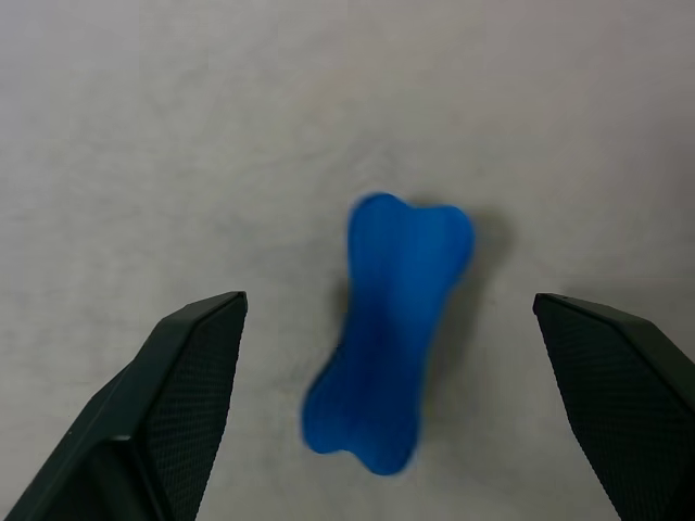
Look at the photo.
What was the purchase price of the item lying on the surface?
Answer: The photo cannot show that.
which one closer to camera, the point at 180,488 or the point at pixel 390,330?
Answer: the point at 180,488
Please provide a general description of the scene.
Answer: A blue, bone-shaped object lies on a plain, greyish surface and casts a soft shadow. Two dark, textured gripper fingers extend into view from the lower left and lower right, on either side of the object.
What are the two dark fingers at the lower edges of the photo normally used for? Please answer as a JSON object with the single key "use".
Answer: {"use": "grasping and holding objects"}
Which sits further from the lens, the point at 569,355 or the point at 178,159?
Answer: the point at 178,159
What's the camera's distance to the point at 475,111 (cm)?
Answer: approximately 12.9 cm
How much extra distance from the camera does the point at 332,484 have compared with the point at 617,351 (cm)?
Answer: approximately 3.9 cm
